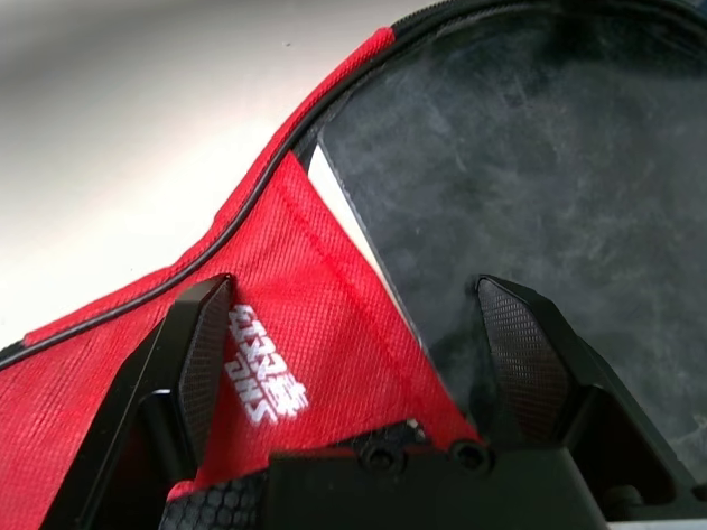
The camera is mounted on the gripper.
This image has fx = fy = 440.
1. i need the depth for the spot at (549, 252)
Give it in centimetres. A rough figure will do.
I'd say 14 cm.
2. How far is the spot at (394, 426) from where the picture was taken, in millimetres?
The camera is 126 mm from the spot at (394, 426).
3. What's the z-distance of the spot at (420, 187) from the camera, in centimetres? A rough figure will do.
It's 14 cm away.
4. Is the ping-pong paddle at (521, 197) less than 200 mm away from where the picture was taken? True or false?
True.
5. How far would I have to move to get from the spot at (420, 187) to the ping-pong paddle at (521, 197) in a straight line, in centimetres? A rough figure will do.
About 3 cm.
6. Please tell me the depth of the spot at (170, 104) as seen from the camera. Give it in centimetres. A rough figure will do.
Its depth is about 14 cm.
